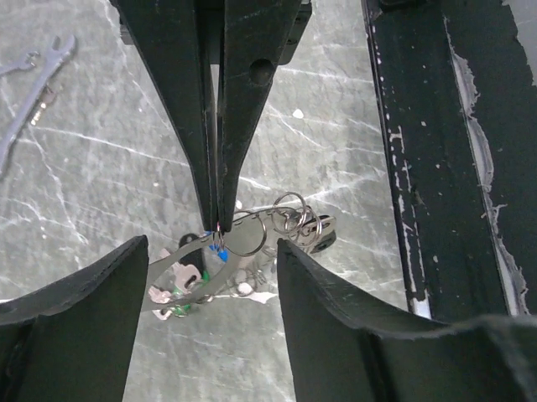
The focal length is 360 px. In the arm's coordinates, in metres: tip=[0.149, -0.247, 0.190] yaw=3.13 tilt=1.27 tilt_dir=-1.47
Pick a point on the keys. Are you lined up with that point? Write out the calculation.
Keys: pixel (185, 275)
Going straight down, the gripper lands at: (286, 294)
Gap right in the image ≈ -0.086 m
Gap up in the image ≈ 0.017 m
Image right, in the arm's axes = (cos(yaw), sin(yaw)) = (cos(3.13), sin(3.13)) = (-1.000, 0.012)
Image up, in the arm's axes = (-sin(yaw), cos(yaw)) = (-0.012, -1.000)
Move = gap right · image right + gap up · image up = -0.086 · (-1.000, 0.012) + 0.017 · (-0.012, -1.000) = (0.086, -0.018) m
New position = tip + move = (0.149, -0.247) + (0.086, -0.018) = (0.235, -0.265) m
Length of the move = √(0.086² + (-0.018)²) = 0.088 m
Lined up (within 0.02 m)? 0.088 ≥ 0.02, so no
